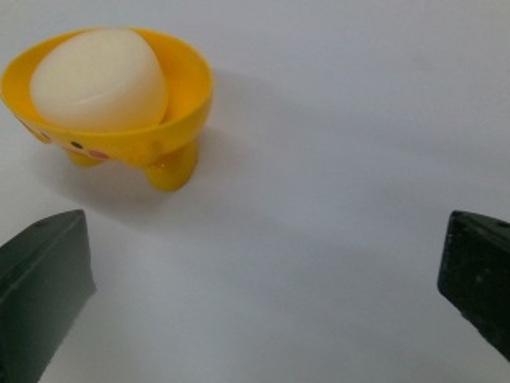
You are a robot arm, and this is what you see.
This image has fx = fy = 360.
- How far should the jaws open to grab the white ball? A rough figure will do.
- 0.07 m
- What's the depth to the white ball? A rough figure will do.
- 0.16 m
